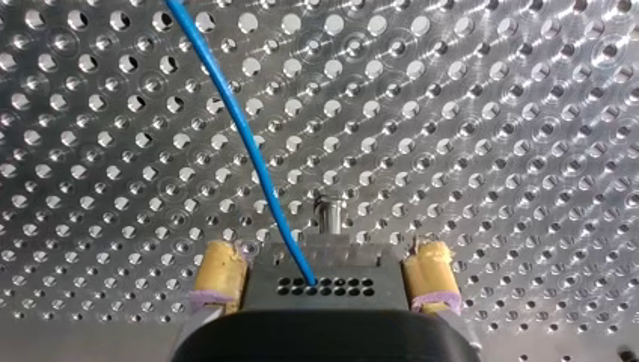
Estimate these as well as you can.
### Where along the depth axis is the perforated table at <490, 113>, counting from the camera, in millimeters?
approx. 230 millimeters

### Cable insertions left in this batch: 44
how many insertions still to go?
44 insertions

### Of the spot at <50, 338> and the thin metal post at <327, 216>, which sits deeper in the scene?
the spot at <50, 338>

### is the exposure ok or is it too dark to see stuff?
Exposure's fine, well lit

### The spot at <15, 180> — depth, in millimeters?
approx. 254 millimeters

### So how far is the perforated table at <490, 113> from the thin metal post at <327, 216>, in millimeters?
approx. 99 millimeters

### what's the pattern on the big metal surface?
It has round holes repeated in a regular grid.

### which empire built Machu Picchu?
The Inca Empire built Machu Picchu.

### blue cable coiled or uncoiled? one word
Uncoiled

